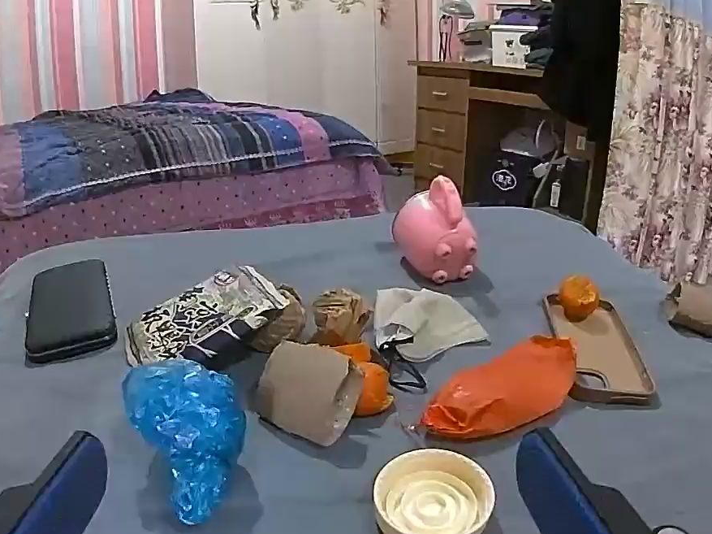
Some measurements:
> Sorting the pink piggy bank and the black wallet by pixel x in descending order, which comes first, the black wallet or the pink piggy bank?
The pink piggy bank
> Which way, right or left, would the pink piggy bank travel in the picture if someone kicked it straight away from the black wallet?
Right
